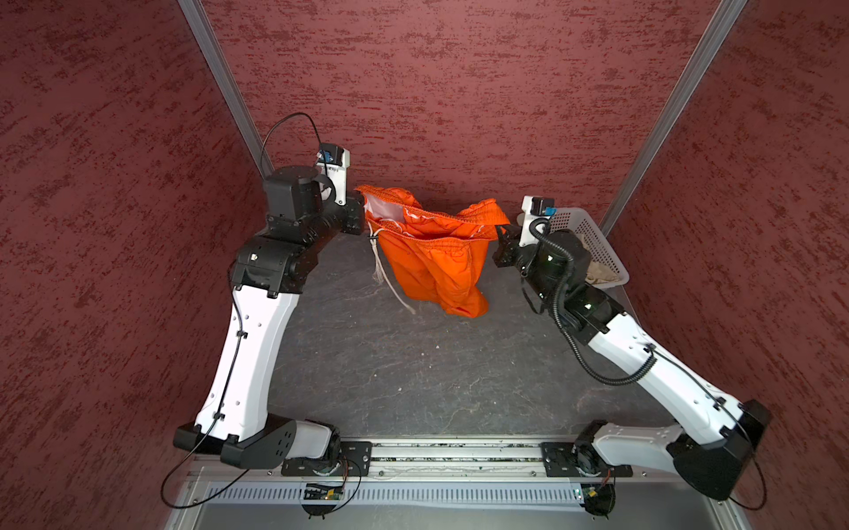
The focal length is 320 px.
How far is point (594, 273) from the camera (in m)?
1.066
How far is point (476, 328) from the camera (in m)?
0.978
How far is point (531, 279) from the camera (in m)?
0.564
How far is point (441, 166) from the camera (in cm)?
103.7
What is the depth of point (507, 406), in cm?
83.7
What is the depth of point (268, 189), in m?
0.403
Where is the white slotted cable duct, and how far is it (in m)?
(292, 495), 0.712 m
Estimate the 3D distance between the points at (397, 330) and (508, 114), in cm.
71.1
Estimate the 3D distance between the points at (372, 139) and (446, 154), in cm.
22.9
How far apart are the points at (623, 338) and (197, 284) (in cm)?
89.0
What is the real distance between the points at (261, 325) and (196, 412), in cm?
58.5
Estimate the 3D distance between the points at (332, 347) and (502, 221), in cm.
62.3
